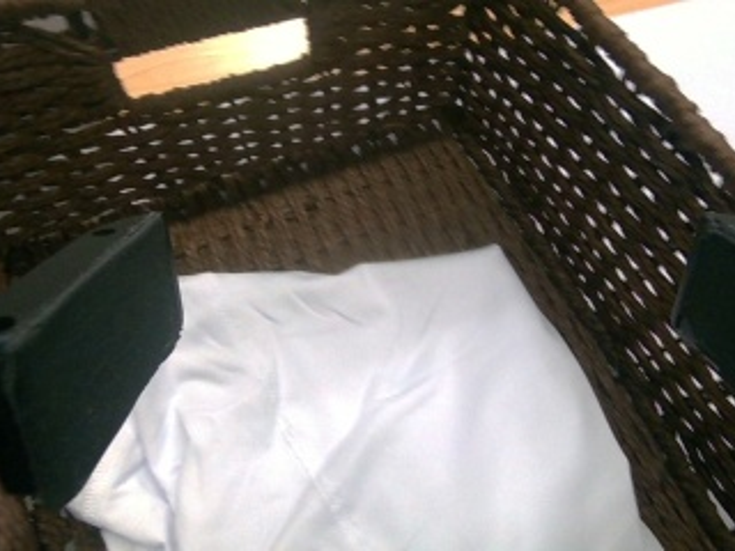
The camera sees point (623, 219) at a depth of 19.8 centimeters.
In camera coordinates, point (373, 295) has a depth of 23.4 centimeters.
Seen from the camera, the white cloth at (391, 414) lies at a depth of 20.7 centimeters.
